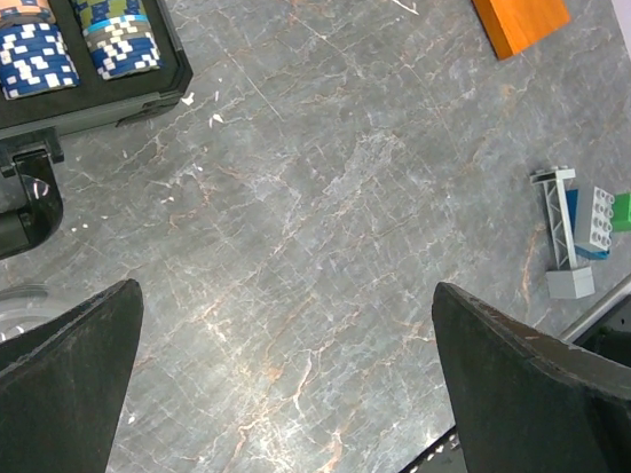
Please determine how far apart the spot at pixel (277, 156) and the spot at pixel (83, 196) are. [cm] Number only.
14.9
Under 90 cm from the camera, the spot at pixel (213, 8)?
yes
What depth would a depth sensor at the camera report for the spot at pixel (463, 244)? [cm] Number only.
48.7
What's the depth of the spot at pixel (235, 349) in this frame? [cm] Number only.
36.5
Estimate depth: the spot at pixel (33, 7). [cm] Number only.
25.3
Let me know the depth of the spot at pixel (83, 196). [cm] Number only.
32.1
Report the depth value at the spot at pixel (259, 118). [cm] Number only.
38.9
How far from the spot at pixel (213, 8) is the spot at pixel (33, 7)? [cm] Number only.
15.2
